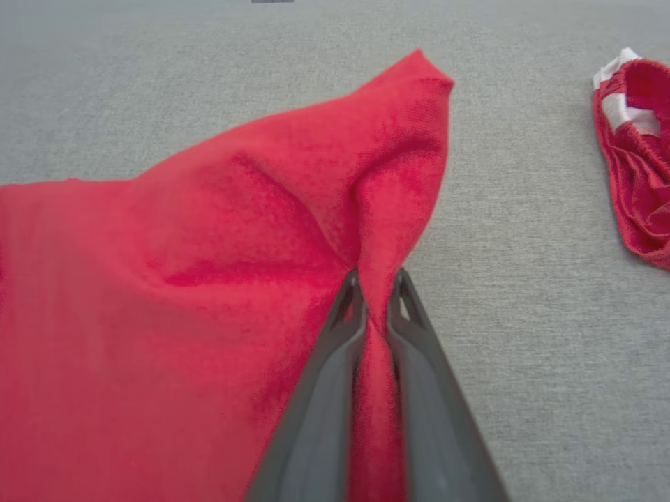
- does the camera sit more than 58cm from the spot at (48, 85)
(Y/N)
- N
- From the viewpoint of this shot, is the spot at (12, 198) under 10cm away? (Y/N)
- N
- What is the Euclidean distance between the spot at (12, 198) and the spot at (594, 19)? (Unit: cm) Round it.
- Best guess: 45cm.
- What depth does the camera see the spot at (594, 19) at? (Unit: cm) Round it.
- 29cm.
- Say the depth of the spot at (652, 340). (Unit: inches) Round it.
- The camera is 6in from the spot at (652, 340).
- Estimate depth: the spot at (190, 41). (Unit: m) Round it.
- The depth is 0.29m.
